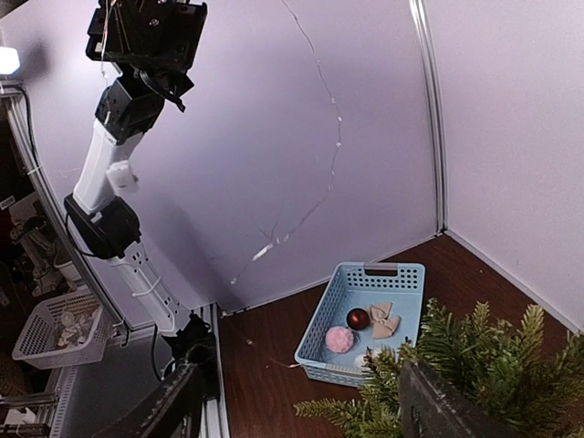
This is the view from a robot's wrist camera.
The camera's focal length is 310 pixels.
<question>In three-dimensional space, how far apart are point (113, 289) and point (181, 41)?
[1] 46.8 cm
[2] 73.3 cm
[3] 29.8 cm
[4] 19.0 cm</question>
<answer>2</answer>
<question>Please tell me the depth of point (173, 35) as seen from the camera.
[1] 21.2 cm
[2] 8.2 cm
[3] 13.2 cm</question>
<answer>1</answer>
<question>From the camera's point of view, is point (181, 41) more than 30 cm away?
[1] No
[2] Yes</question>
<answer>1</answer>
<question>Find the distance between point (510, 35) and point (173, 161).
[1] 76.9 cm
[2] 138.3 cm
[3] 42.7 cm
[4] 249.0 cm</question>
<answer>1</answer>
<question>Distance, point (143, 289) to point (99, 165)?
[1] 50.6 cm
[2] 34.7 cm
[3] 16.3 cm
[4] 23.8 cm</question>
<answer>4</answer>
<question>Looking at this photo, what's the depth of point (510, 35)?
[1] 43.2 cm
[2] 63.7 cm
[3] 93.7 cm</question>
<answer>1</answer>
<question>Which is nearer in depth, point (143, 289) or point (113, 289)?
[1] point (113, 289)
[2] point (143, 289)</question>
<answer>2</answer>
